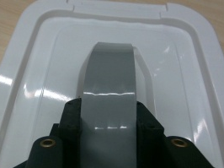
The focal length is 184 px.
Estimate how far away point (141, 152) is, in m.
0.07
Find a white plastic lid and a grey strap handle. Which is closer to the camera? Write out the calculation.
White plastic lid: pixel (35, 76), depth ≈ 15.6 cm
Grey strap handle: pixel (110, 72), depth ≈ 8.6 cm
Comparison: 8.6 < 15.6
Closer to the camera: grey strap handle
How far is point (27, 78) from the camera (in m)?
0.15
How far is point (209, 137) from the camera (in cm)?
13.5
